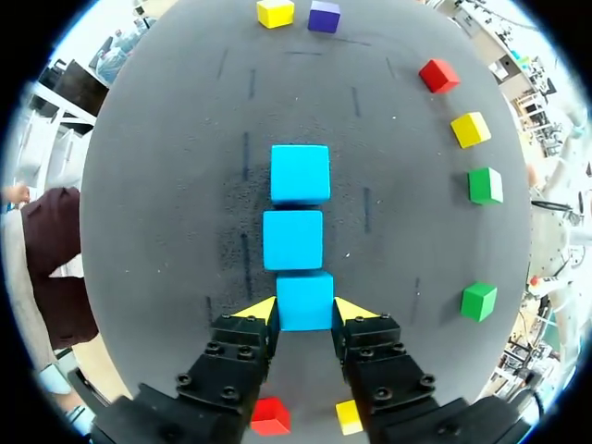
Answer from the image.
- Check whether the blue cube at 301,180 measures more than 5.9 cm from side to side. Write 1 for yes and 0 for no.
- 0
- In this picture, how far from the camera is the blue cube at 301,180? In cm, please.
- 9.7 cm
